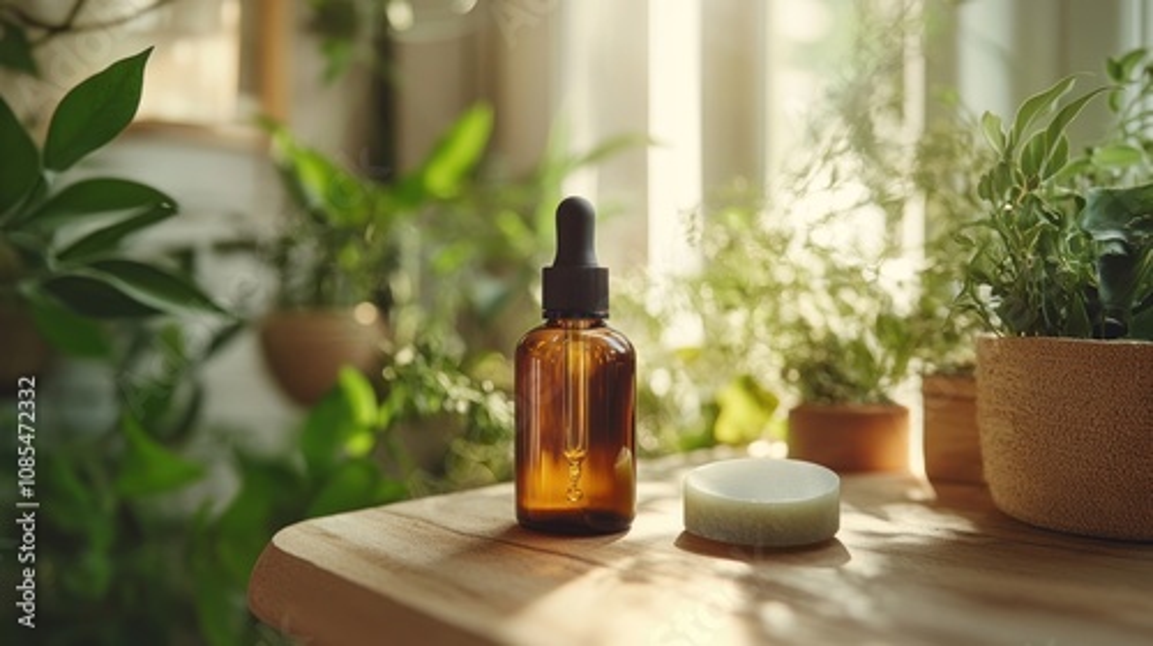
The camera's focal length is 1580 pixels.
Input: Is the amber glass dropper bottle @ (575, 395) small enough across to fit a 0.084 m opening?
1: Yes
2: No
Output: 1
Input: Is the black dropper cap @ (575, 266) small enough across to fit a 0.04 m opening?
1: No
2: Yes
Output: 2
Input: wondering how long the amber glass dropper bottle @ (575, 395) is
1: 0.107 m
2: 0.027 m
3: 0.212 m
4: 0.054 m
Output: 1
Input: real length of the black dropper cap @ (575, 266)?
1: 0.013 m
2: 0.022 m
3: 0.038 m
Output: 3
